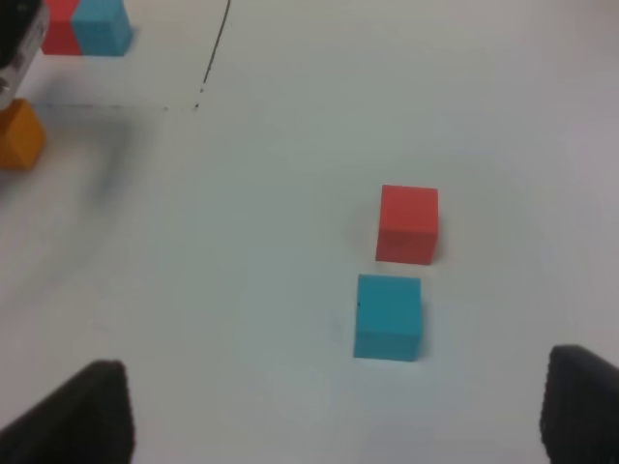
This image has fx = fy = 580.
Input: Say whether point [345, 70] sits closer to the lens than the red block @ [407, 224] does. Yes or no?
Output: No
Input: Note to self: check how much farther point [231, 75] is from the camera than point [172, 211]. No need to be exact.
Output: It's 11cm farther away.
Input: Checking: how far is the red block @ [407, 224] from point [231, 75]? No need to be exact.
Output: The distance is about 27cm.
